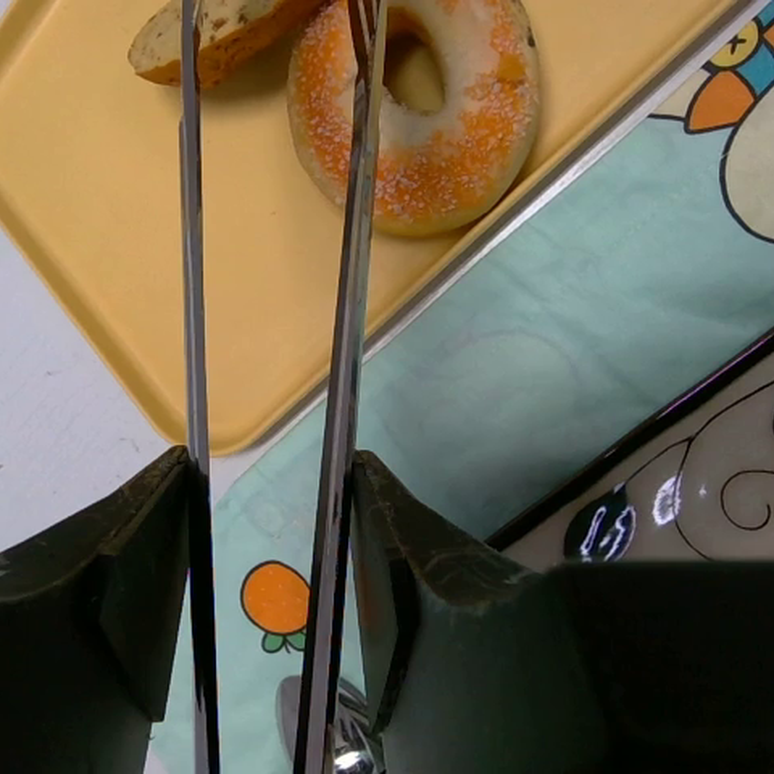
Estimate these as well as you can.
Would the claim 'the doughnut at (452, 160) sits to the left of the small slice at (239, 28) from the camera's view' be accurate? no
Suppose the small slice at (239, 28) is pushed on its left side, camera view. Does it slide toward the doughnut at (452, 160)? yes
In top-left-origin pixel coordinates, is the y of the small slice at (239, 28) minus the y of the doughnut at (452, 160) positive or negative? negative
